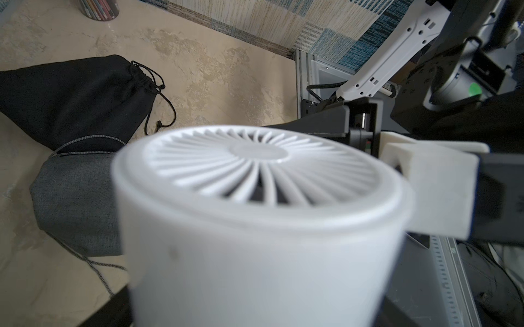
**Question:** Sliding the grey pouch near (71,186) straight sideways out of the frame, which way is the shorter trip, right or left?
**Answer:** left

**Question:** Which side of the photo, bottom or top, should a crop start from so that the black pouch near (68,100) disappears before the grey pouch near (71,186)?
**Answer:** top

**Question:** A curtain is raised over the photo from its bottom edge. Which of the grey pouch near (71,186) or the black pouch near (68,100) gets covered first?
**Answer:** the grey pouch

